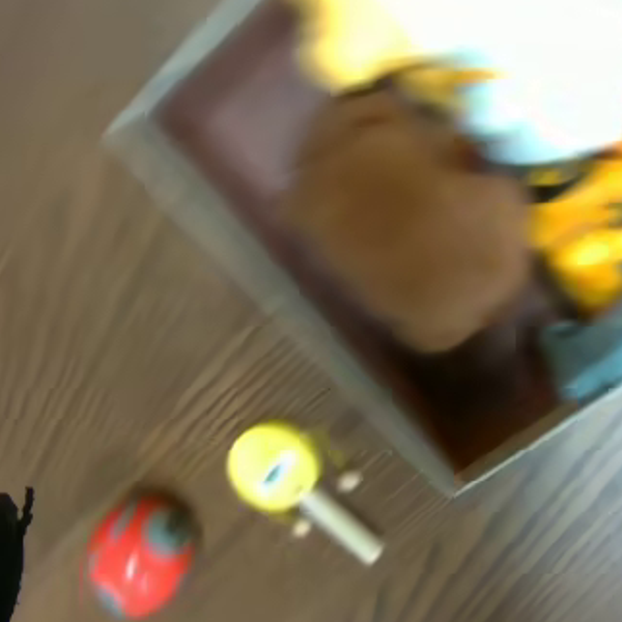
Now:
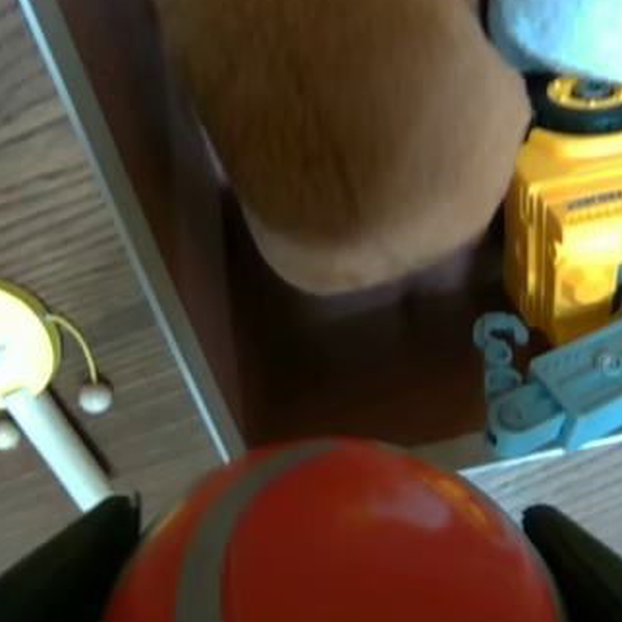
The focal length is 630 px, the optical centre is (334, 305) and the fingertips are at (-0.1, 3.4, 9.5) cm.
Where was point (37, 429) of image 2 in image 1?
[320, 511]
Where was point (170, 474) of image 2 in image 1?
[417, 522]
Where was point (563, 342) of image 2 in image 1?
[598, 319]
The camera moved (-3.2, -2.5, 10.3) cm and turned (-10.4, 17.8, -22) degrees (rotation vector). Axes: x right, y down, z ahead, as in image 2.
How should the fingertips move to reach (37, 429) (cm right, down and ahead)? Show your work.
Match in image 1: (320, 511)
Lens distortion: small
With the camera's turn undone = (320, 511) rotated by (10.4, -17.8, 22) degrees = (66, 344)
Shift in y = 344 - 429 = -85 px
Pixels from centre = 344 - 305 = 39 px
Depth = (focal length * move down - pixels from centre * move ahead) / shift = (630 * (-2.5) - 39 * 10.3) / (-85) = (-1575 - 401.7) / (-85) = -1976.7 / (-85) = 23.3 cm
Right of the camera = (x - centre x) * depth / focal length = (37 - 334) * 23.3 / 630 = -11.0 cm
Down from the camera = (y - centre y) * depth / focal length = (429 - 305) * 23.3 / 630 = 4.6 cm
From the fingertips = (right, down, depth) - fingertips = (-11.0, 4.6, 23.3) - (-0.1, 3.4, 9.5) = (-10.9, 1.2, 13.8) cm
If I closed now, would that point be between the fingertips? no
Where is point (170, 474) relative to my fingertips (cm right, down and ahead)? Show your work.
Match in image 1: (417, 522)
Lens distortion: small
With the camera's turn undone = (417, 522) rotated by (10.4, -17.8, 22) degrees = (160, 384)
Shift in y = 384 - 474 = -90 px
Pixels from centre = 384 - 305 = 79 px
Depth = (focal length * move down - pixels from centre * move ahead) / shift = (630 * (-2.5) - 79 * 10.3) / (-90) = (-1575 - 813.7) / (-90) = -2388.7 / (-90) = 26.5 cm
Right of the camera = (x - centre x) * depth / focal length = (170 - 334) * 26.5 / 630 = -6.9 cm
Down from the camera = (y - centre y) * depth / focal length = (474 - 305) * 26.5 / 630 = 7.1 cm
From the fingertips = (right, down, depth) - fingertips = (-6.9, 7.1, 26.5) - (-0.1, 3.4, 9.5) = (-6.8, 3.7, 17.0) cm
If I closed now, would that point be between the fingertips? no
